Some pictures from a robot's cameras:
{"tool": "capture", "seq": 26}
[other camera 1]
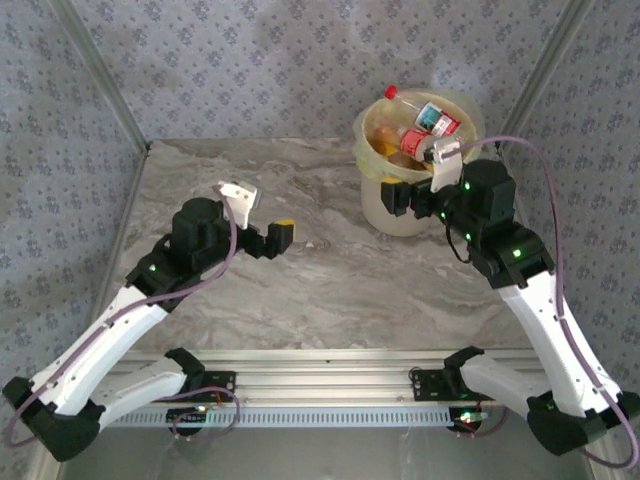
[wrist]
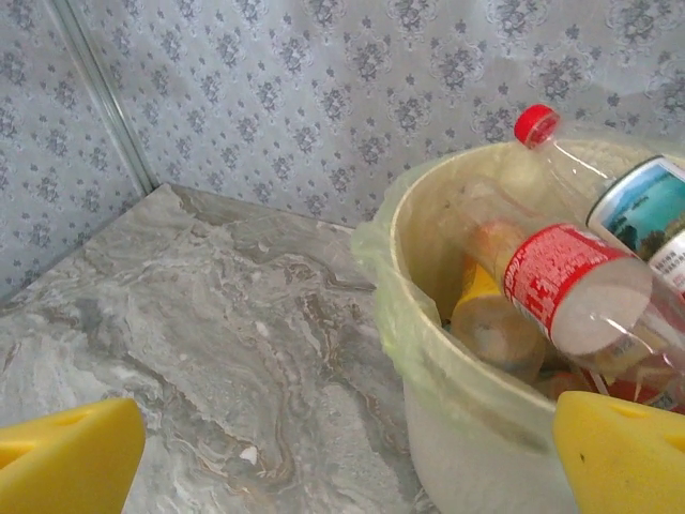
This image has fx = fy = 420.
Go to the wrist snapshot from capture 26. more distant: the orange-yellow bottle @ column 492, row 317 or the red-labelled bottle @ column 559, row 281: The orange-yellow bottle.
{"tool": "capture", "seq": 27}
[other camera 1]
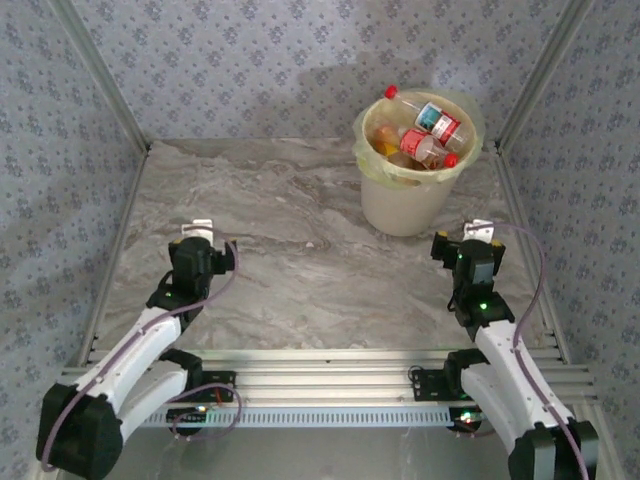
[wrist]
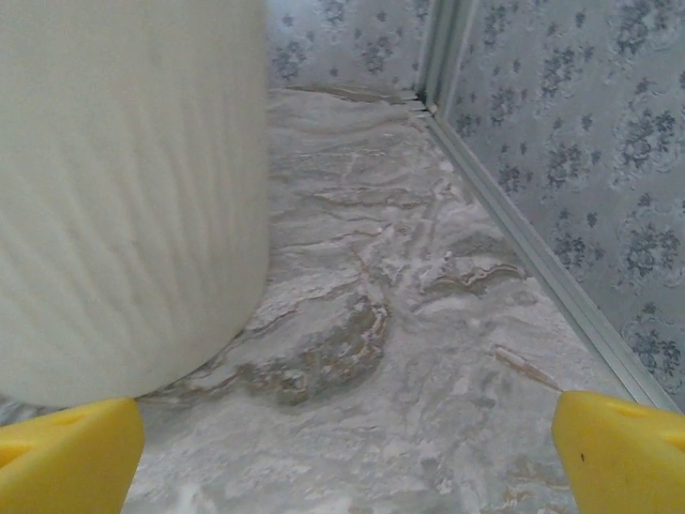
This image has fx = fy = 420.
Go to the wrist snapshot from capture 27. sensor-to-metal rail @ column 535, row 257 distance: 394 mm.
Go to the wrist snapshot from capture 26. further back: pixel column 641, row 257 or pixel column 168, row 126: Pixel column 168, row 126.
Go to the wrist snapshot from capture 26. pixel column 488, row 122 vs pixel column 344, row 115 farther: Pixel column 344, row 115.
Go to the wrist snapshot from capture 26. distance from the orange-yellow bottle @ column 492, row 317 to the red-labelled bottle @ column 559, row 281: 77 mm.
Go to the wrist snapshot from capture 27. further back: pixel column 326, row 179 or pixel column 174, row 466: Pixel column 326, row 179.
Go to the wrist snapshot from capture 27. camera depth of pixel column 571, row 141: 389 mm.
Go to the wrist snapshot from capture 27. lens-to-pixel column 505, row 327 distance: 310 mm.
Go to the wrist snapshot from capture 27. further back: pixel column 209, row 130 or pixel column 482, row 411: Pixel column 482, row 411.
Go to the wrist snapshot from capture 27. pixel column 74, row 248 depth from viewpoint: 159 mm.
